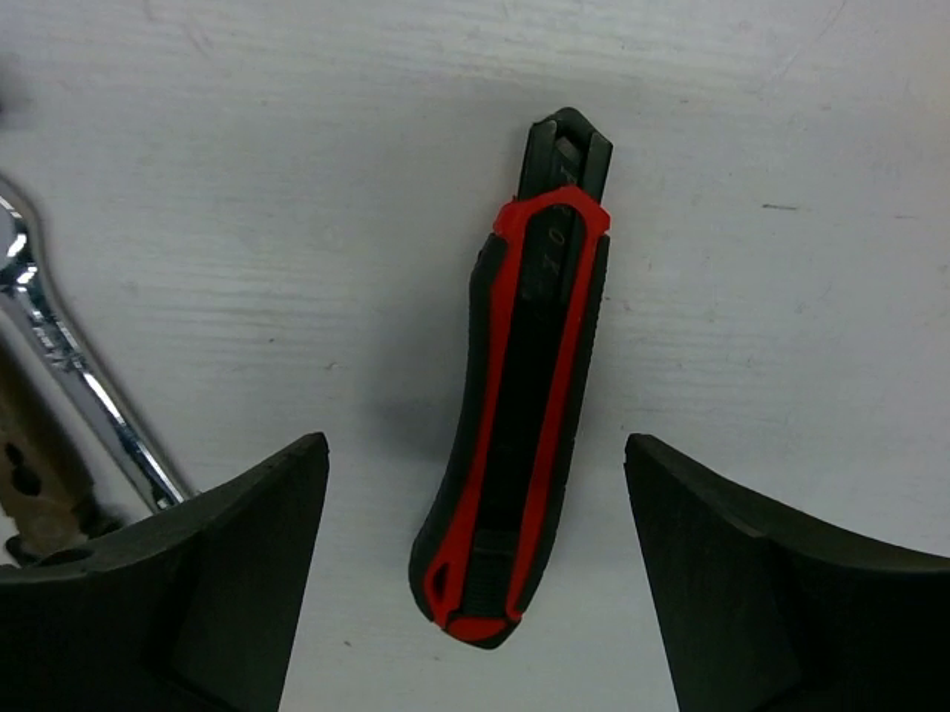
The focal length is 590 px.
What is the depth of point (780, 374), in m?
0.169
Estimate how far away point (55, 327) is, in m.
0.153
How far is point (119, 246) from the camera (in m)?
0.149
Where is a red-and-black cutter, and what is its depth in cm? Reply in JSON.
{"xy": [526, 430], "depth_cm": 15.4}
